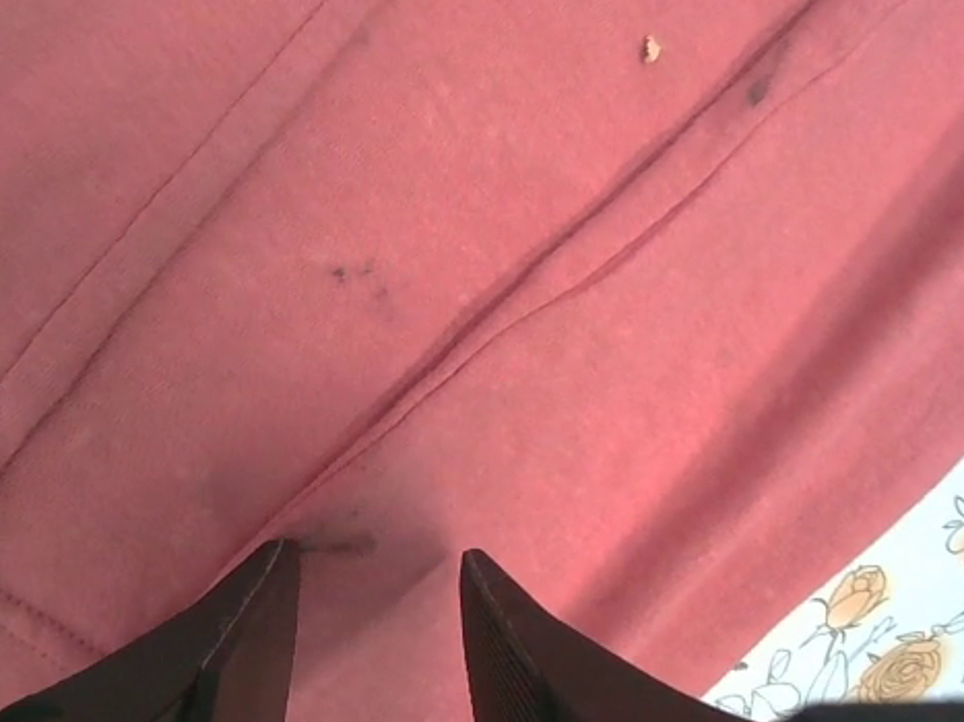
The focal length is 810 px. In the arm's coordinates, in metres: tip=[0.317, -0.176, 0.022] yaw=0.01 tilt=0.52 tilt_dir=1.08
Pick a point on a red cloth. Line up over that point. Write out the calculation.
Red cloth: pixel (145, 269)
Going straight down, the gripper lands at: (361, 537)
Error right in the image ≈ -0.034 m
Error up in the image ≈ 0.053 m
Image right, in the arm's axes = (cos(yaw), sin(yaw)) = (cos(0.01), sin(0.01)) = (1.000, 0.010)
Image up, in the arm's axes = (-sin(yaw), cos(yaw)) = (-0.010, 1.000)
Move = error right × image right + error up × image up = -0.034 × (1.000, 0.010) + 0.053 × (-0.010, 1.000) = (-0.035, 0.053) m
New position = tip + move = (0.317, -0.176) + (-0.035, 0.053) = (0.282, -0.123) m
Distance to move = √((-0.035)² + 0.053²) = 0.064 m
Lined up to begin with (within 0.02 m)? 0.064 ≥ 0.02, so no
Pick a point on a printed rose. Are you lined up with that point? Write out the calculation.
Printed rose: pixel (907, 671)
Going straight down, the gripper lands at: (361, 537)
Error right in the image ≈ 0.155 m
Error up in the image ≈ -0.066 m
Image right, in the arm's axes = (cos(yaw), sin(yaw)) = (cos(0.01), sin(0.01)) = (1.000, 0.010)
Image up, in the arm's axes = (-sin(yaw), cos(yaw)) = (-0.010, 1.000)
Move = error right × image right + error up × image up = 0.155 × (1.000, 0.010) + (-0.066) × (-0.010, 1.000) = (0.156, -0.064) m
New position = tip + move = (0.317, -0.176) + (0.156, -0.064) = (0.473, -0.240) m
Distance to move = √(0.156² + (-0.064)²) = 0.169 m
Lined up (within 0.02 m)? 0.169 ≥ 0.02, so no
